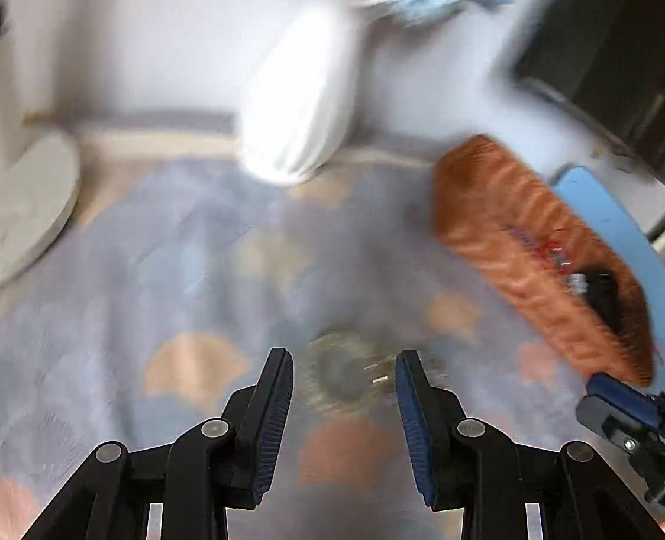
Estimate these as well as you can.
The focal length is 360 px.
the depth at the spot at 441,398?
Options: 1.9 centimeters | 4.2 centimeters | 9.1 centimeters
9.1 centimeters
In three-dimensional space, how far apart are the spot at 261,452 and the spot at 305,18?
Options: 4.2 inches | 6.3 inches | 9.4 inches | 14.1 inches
9.4 inches
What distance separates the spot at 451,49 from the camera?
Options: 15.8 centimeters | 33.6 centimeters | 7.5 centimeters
33.6 centimeters
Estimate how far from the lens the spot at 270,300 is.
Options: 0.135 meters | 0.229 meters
0.229 meters
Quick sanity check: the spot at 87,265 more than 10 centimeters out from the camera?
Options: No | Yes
Yes
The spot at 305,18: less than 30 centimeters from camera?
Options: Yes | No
Yes
